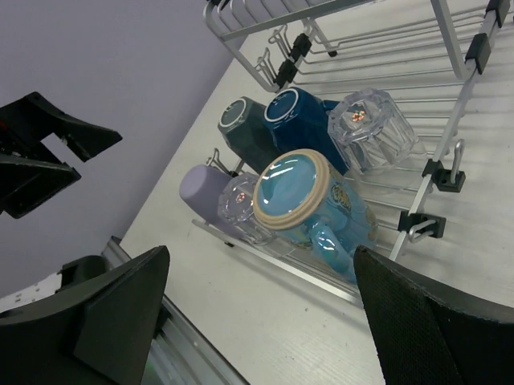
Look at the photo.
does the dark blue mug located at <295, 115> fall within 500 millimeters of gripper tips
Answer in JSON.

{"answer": true}

